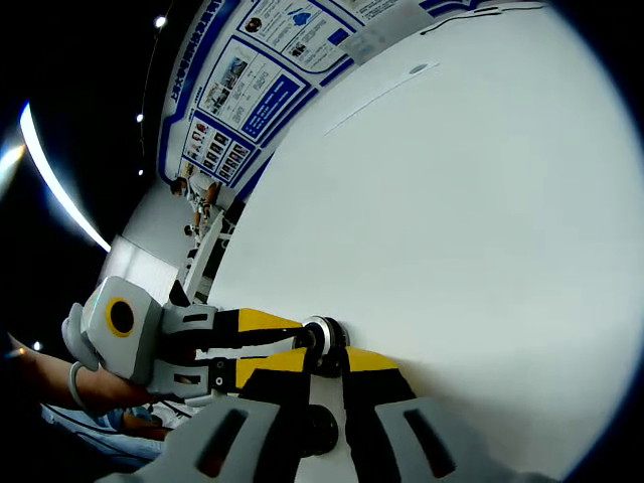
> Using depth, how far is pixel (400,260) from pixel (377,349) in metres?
0.060
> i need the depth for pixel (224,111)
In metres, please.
1.984
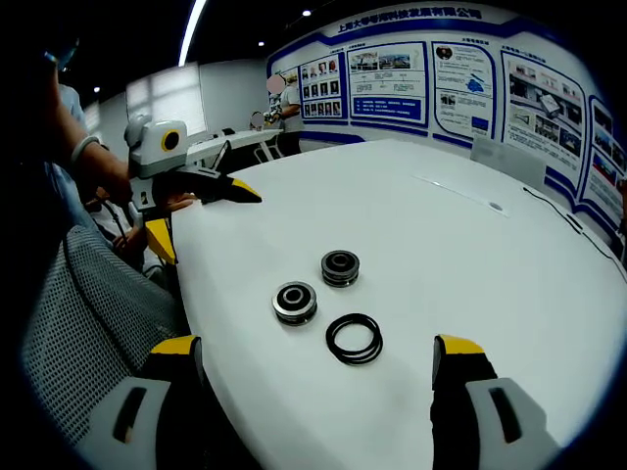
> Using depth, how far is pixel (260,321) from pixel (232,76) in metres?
4.687
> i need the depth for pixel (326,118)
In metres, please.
2.794
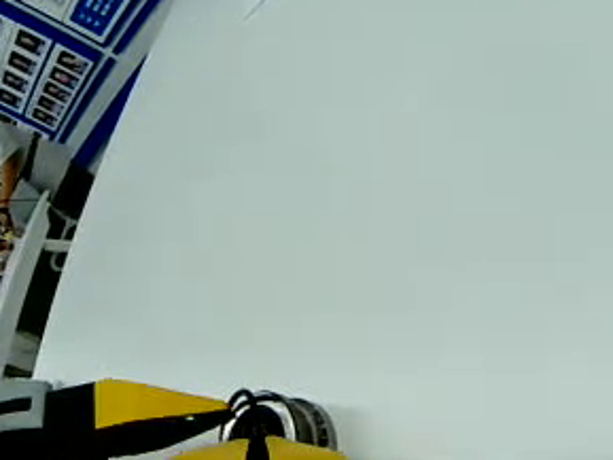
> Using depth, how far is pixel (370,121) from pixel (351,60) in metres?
0.057
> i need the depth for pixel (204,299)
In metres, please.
0.245
